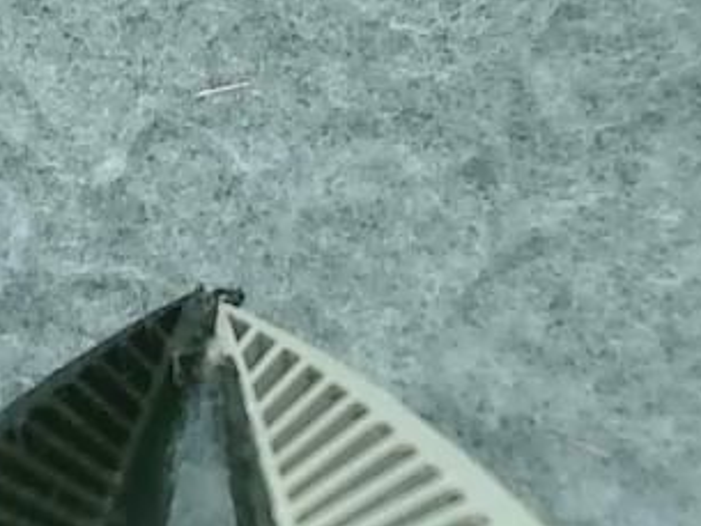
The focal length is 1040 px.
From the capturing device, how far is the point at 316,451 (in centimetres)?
10.3

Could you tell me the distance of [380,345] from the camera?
0.450ft

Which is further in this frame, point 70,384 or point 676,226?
point 676,226

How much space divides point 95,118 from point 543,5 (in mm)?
62

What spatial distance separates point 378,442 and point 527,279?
0.138 ft

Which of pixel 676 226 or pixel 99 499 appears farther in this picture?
pixel 676 226

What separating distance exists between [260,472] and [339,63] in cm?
5.9

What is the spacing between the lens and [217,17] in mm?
139

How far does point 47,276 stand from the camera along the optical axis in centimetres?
14.0

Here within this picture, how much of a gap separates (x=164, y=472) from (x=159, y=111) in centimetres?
5.1

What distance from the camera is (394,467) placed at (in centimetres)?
9.9

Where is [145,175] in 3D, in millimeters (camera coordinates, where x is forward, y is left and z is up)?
(139, 28, 12)

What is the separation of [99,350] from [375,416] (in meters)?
0.033

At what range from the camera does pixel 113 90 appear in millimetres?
139

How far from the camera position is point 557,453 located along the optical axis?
0.446 ft

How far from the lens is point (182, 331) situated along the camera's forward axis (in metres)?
0.123

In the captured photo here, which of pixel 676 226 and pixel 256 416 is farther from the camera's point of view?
pixel 676 226

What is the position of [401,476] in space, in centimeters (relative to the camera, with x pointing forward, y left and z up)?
(9.8, -0.4, -1.9)

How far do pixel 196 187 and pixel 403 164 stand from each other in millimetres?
28

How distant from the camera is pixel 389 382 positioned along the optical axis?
5.40 inches

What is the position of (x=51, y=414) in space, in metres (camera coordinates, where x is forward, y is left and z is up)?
(0.105, 0.030, -0.016)
